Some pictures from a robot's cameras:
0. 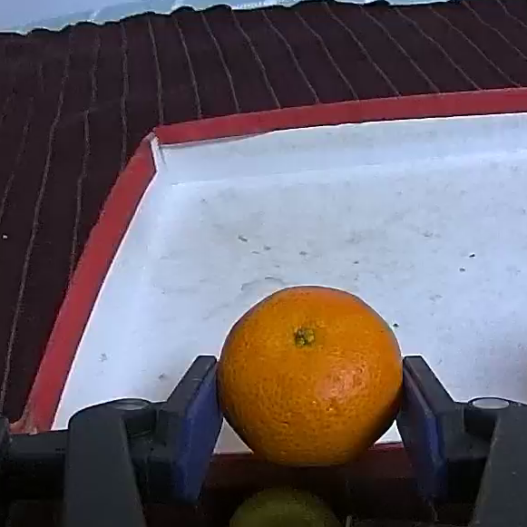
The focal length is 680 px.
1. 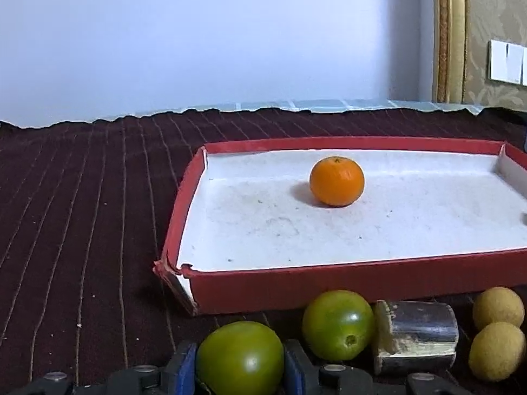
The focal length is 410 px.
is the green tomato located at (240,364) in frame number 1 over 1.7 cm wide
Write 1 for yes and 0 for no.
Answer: 1
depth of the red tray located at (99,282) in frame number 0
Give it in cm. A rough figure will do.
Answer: 26
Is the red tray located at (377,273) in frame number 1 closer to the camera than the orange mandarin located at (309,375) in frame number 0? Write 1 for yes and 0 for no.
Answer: 0
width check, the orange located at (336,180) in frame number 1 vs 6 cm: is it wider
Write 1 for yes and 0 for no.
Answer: 0
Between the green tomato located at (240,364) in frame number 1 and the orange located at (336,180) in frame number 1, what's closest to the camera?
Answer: green tomato
